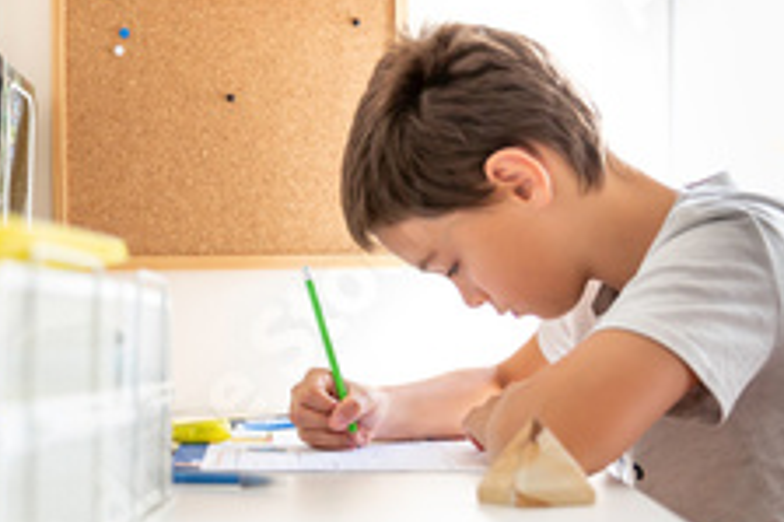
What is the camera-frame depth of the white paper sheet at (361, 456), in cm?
95.7
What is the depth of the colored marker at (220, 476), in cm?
78.1
